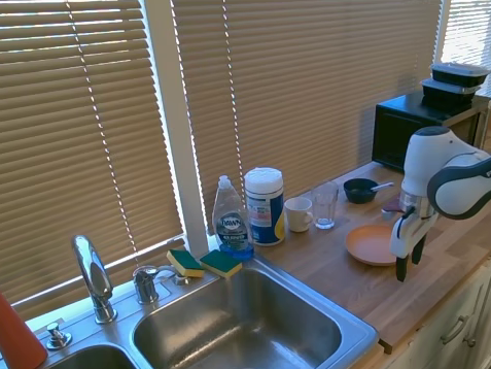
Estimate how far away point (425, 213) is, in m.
0.867
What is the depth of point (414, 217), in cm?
86.9
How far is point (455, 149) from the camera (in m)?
0.798
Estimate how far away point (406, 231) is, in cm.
84.3
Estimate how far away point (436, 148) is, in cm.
79.7
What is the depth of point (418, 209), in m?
0.863
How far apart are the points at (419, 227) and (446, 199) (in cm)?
18.2
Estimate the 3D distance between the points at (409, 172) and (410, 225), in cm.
10.8
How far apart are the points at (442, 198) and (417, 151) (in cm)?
12.7
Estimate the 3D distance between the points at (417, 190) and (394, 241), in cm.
11.6
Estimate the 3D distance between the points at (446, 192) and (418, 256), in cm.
31.6
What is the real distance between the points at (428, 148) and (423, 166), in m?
0.036
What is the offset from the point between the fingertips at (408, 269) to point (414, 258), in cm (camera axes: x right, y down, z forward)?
2.2, -2.5, 2.4
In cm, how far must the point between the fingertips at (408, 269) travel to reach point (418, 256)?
4.5
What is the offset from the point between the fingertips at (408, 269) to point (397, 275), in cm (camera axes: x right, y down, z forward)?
-3.3, 1.0, -3.5
